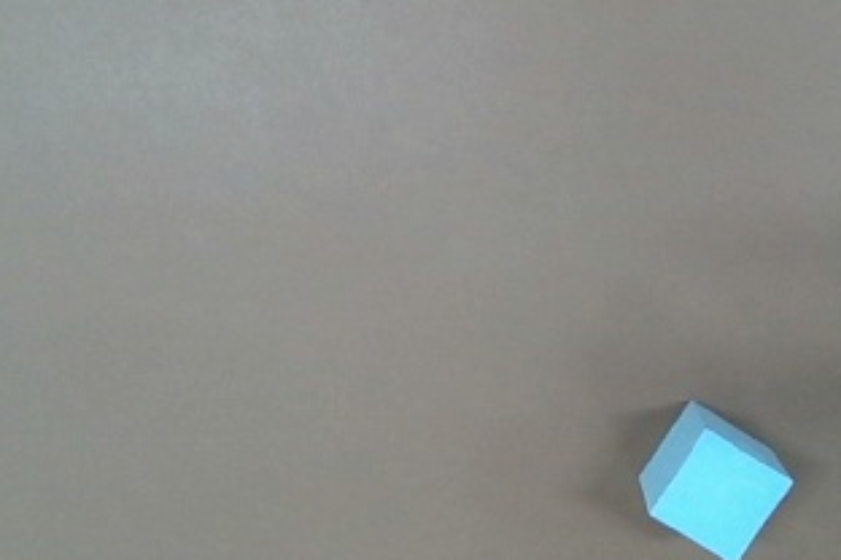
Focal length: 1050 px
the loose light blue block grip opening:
75 millimetres
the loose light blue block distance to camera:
586 millimetres
